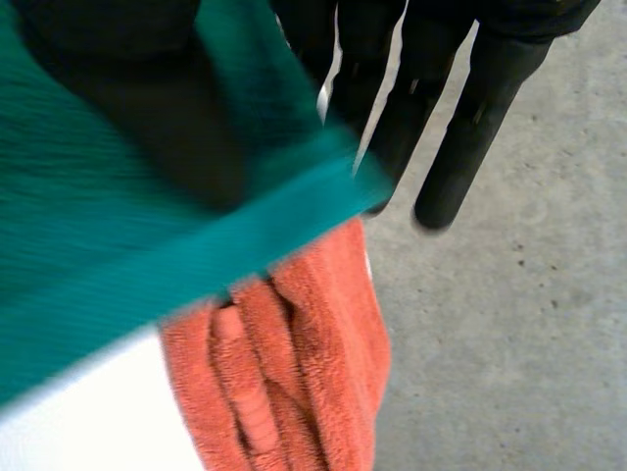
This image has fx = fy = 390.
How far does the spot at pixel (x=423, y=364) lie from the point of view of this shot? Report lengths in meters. Maybe 0.623 meters.
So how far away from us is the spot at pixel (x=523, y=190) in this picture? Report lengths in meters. About 0.499 meters.
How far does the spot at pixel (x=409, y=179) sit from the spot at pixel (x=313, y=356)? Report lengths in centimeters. About 40.6 centimeters, straight-line.
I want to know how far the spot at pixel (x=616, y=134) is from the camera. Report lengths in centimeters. Approximately 44.9 centimeters.
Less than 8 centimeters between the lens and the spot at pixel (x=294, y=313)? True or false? False.
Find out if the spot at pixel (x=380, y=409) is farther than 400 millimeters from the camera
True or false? True.
